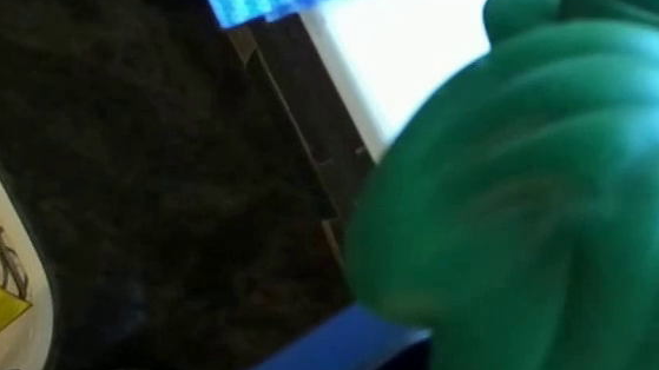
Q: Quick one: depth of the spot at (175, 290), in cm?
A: The camera is 48.7 centimetres from the spot at (175, 290).
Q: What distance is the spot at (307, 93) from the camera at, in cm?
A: I'd estimate 39.7 centimetres.
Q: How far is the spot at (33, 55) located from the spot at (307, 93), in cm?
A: It's about 17.6 centimetres.
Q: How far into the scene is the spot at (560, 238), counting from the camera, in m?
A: The spot at (560, 238) sits about 0.091 metres away.
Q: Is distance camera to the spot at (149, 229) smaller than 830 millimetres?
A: Yep
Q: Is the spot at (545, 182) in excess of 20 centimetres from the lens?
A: Nope
